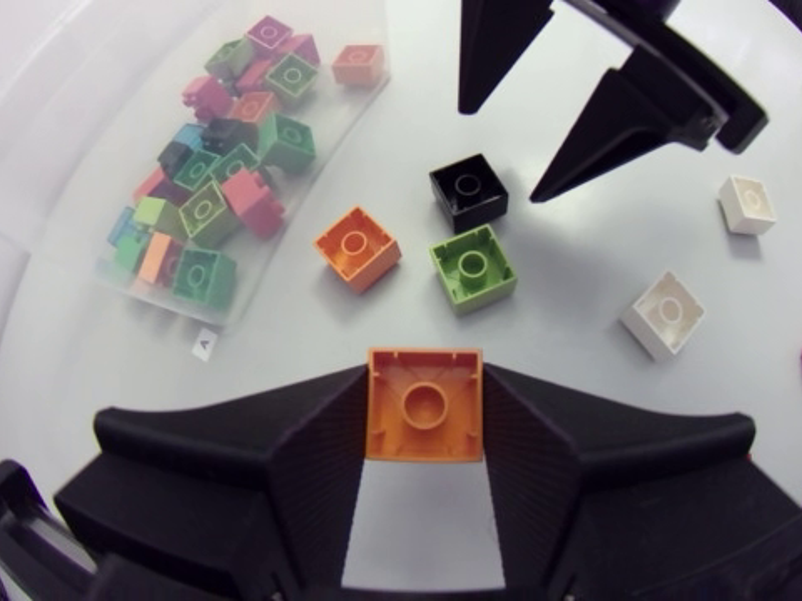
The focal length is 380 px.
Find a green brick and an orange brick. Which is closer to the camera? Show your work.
Green brick: pixel (478, 276), depth ≈ 17.2 cm
Orange brick: pixel (426, 389), depth ≈ 9.9 cm
Compare the depths: 9.9 < 17.2
Answer: orange brick
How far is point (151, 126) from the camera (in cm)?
10.2
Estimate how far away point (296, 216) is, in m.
0.226
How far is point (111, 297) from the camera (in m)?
0.226
